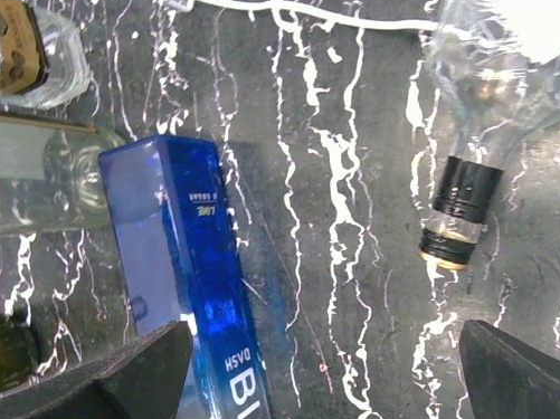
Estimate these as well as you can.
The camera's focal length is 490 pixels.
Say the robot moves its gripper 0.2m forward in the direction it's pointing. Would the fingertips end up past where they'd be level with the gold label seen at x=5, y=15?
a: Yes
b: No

b

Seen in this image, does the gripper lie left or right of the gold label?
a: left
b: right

b

